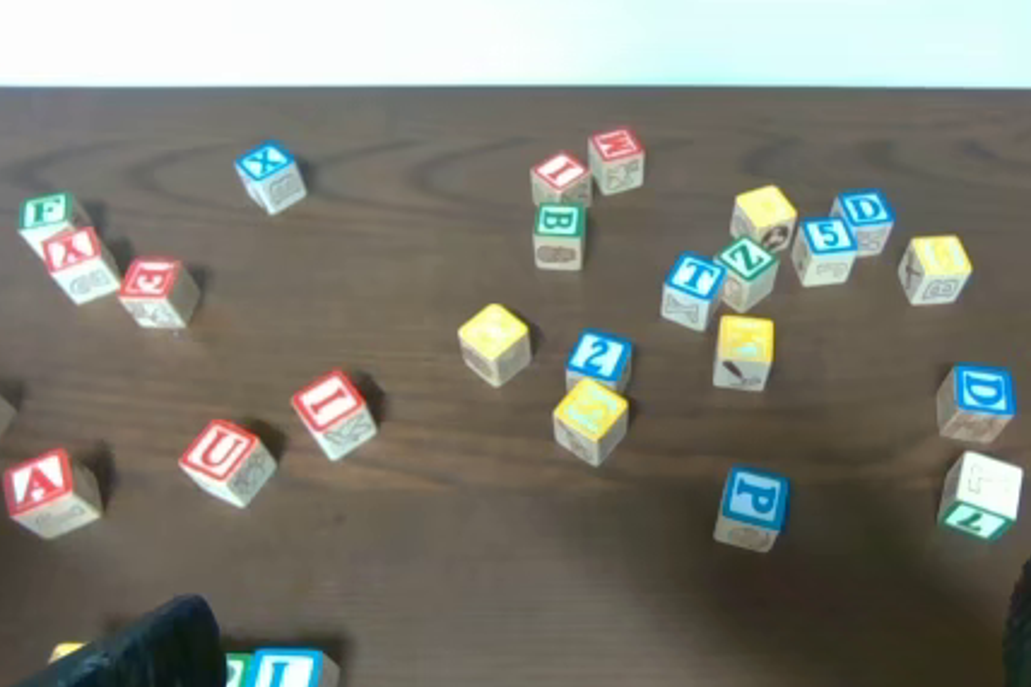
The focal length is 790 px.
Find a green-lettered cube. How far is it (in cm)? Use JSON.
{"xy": [984, 485], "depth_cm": 39.3}
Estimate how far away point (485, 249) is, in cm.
51.8
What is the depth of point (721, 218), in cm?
53.7
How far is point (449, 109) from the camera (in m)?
0.598
